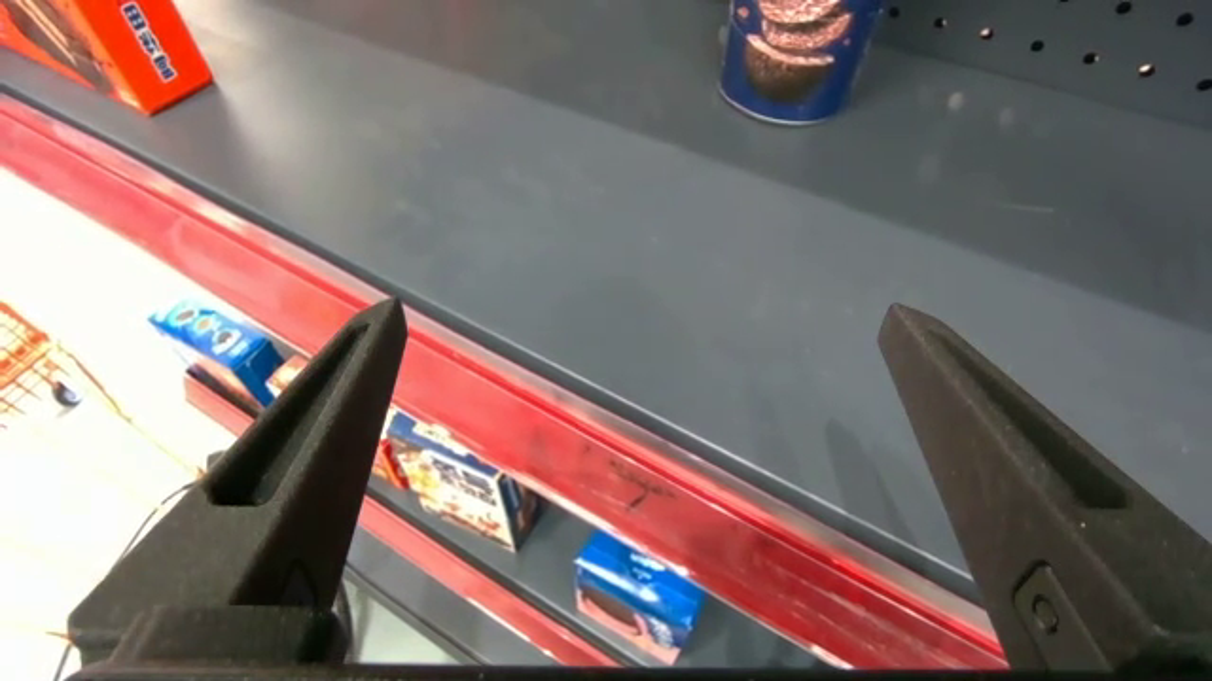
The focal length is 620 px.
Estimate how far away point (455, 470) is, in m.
0.407
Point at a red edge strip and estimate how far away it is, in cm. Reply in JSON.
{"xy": [754, 551], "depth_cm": 18.3}
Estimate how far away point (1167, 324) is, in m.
0.209
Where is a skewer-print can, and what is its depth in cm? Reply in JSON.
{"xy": [798, 40], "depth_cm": 24.9}
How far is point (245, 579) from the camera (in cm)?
6.7
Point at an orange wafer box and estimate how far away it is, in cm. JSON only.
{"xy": [116, 44], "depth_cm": 26.5}
